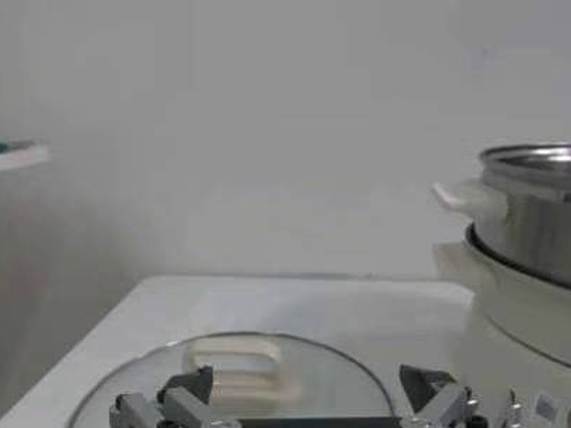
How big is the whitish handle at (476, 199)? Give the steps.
Real size ≈ 5.0 cm
Edge pixels: (437, 199), (506, 199)
Apparent size = 506 − 437 = 69 px
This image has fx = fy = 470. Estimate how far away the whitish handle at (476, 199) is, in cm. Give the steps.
Distance from the camera = focal length × real size ÷ apparent size = 470 × 5.0 ÷ 69 = 34.1 cm
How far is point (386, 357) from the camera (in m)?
0.508
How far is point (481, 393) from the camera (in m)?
0.400
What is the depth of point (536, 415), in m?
0.344
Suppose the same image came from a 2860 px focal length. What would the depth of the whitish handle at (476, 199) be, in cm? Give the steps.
Distance from the camera = focal length × real size ÷ apparent size = 2860 × 5.0 ÷ 69 = 207.2 cm
